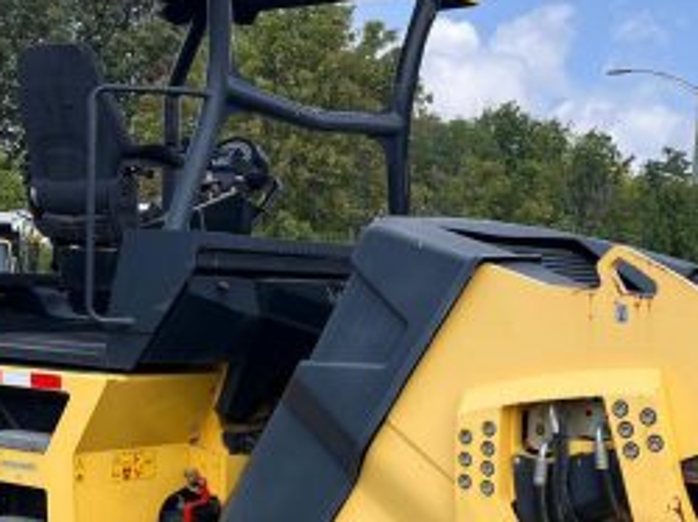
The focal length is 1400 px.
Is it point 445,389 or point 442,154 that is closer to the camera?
point 445,389

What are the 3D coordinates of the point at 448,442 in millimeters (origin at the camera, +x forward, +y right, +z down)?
(3140, 223, 408)

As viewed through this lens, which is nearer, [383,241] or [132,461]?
[383,241]

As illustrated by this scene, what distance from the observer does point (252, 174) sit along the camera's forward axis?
193 inches

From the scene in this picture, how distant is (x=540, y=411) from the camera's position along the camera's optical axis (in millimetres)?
3000

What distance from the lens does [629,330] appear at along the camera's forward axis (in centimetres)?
288

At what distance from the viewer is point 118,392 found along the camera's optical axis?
397 cm

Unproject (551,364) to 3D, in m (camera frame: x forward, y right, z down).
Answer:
(2.98, 0.43, 0.22)

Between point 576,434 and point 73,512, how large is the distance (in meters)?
1.71

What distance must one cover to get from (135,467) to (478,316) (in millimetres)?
1503

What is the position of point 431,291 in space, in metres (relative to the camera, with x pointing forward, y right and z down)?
(3.20, 0.19, 0.07)

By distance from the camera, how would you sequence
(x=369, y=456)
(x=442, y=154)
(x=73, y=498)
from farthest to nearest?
(x=442, y=154), (x=73, y=498), (x=369, y=456)

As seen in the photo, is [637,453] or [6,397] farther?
[6,397]

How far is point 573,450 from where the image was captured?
2.93 metres

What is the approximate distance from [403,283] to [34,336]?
1.83m

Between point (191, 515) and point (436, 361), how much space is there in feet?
4.45

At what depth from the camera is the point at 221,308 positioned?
13.0 feet

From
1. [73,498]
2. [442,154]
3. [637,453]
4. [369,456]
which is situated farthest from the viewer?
[442,154]

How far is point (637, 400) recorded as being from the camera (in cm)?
279

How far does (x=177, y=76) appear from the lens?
5683 mm

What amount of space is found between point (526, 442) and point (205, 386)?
1502mm

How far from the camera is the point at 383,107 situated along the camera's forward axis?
5.32 m

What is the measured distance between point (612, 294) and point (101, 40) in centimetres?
1988
